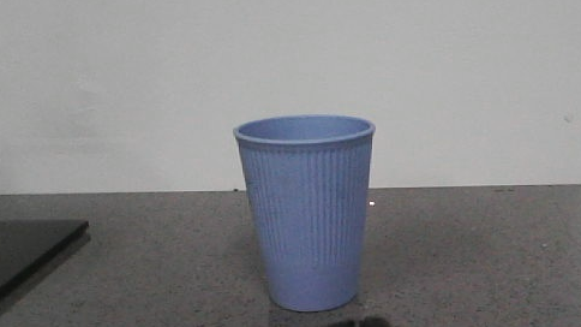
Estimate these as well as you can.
Input: How much is the width of the light blue ribbed cup?
[A] 55.9 cm
[B] 13.2 cm
[C] 27.2 cm
[D] 6.4 cm
Output: [D] 6.4 cm
Input: Quick question, how long is the light blue ribbed cup?
[A] 12.3 cm
[B] 25.9 cm
Output: [A] 12.3 cm
Input: Let me know the depth of the light blue ribbed cup.
[A] 30.6 cm
[B] 10.6 cm
[C] 18.0 cm
Output: [A] 30.6 cm
